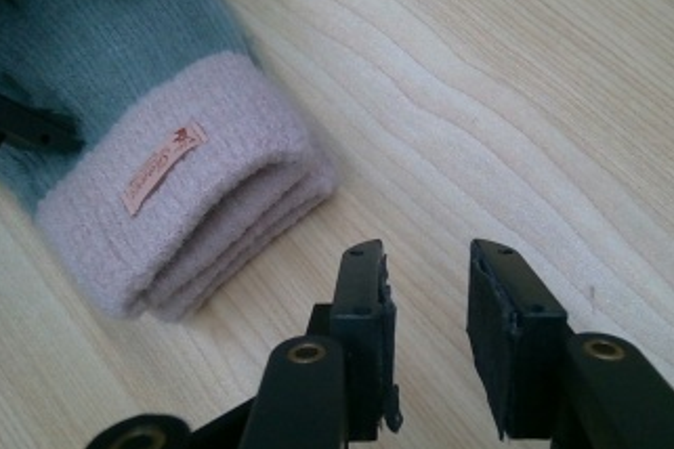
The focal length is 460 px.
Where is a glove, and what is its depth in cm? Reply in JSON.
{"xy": [198, 173], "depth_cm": 12.5}
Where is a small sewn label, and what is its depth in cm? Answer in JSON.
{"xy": [190, 135], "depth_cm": 13.0}
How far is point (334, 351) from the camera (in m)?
0.070
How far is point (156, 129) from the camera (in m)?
0.135
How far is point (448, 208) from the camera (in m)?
0.166
